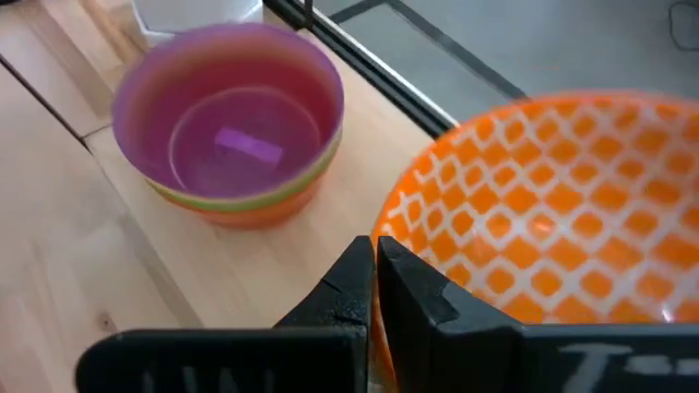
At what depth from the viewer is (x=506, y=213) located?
14.0 cm

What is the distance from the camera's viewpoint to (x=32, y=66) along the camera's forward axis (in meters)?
0.34

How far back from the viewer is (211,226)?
226 mm

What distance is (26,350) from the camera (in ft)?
0.74

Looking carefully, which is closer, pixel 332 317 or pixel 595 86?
pixel 332 317

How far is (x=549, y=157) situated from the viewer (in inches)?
5.37

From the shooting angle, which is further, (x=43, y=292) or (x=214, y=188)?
(x=43, y=292)

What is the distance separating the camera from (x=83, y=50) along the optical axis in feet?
1.15

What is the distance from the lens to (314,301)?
0.07 meters

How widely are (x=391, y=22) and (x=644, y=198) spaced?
169.0 centimetres

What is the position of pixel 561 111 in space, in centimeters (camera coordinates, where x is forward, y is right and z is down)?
(12.9, 7.8, -3.1)

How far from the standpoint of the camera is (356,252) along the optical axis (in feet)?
0.30

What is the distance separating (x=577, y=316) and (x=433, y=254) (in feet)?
0.18

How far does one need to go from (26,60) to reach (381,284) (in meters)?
0.43

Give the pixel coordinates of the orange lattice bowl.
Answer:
(399, 236)

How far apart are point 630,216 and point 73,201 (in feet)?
1.15

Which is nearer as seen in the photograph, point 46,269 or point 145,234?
point 145,234

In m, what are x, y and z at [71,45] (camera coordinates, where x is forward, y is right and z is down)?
(0.353, -0.275, -0.153)
